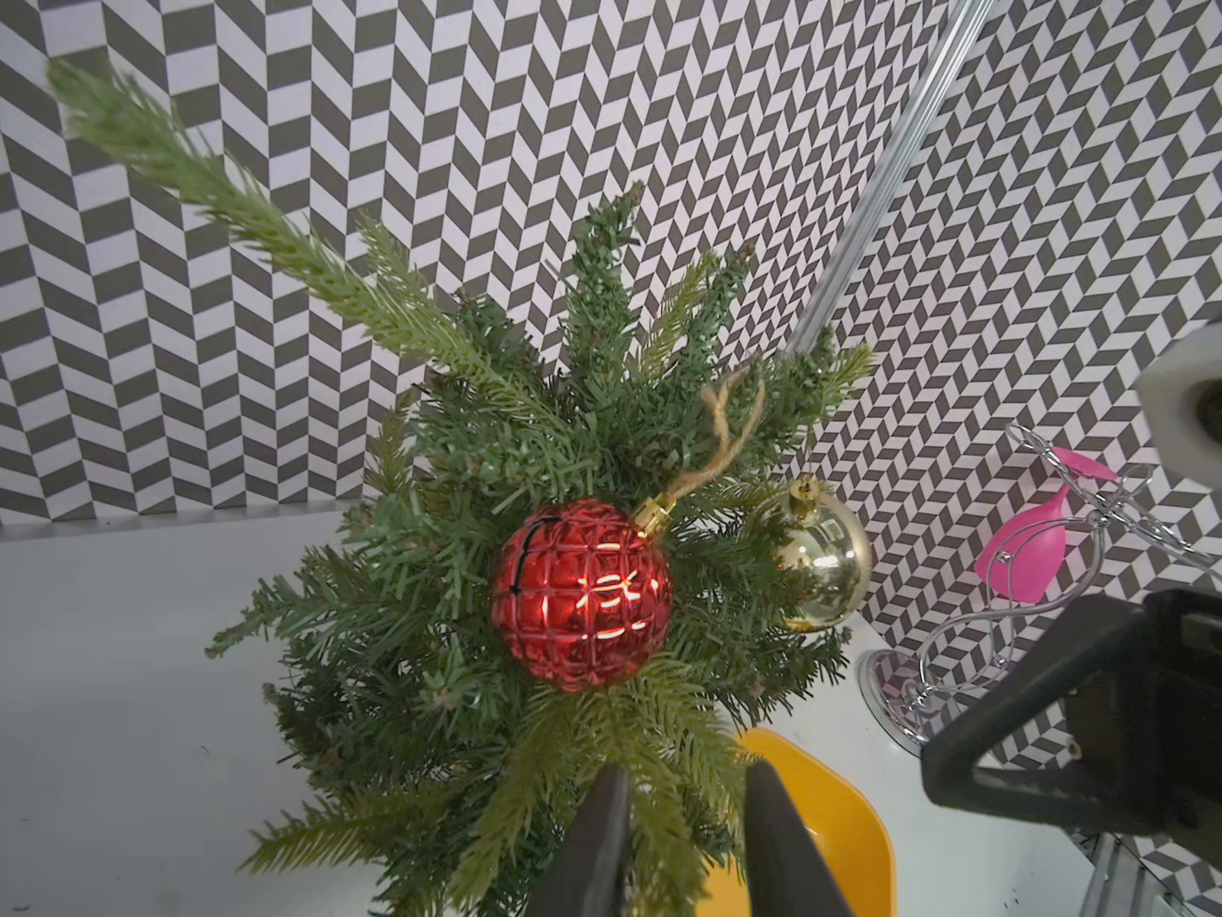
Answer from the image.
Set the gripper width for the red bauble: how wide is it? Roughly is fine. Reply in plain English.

Something like 52 mm.

